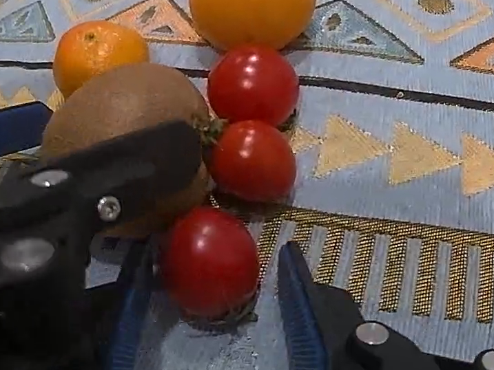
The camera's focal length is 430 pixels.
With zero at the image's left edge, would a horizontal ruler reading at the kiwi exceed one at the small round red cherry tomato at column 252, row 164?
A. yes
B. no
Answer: B. no
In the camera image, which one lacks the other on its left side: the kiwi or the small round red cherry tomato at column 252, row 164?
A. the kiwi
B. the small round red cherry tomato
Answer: A. the kiwi
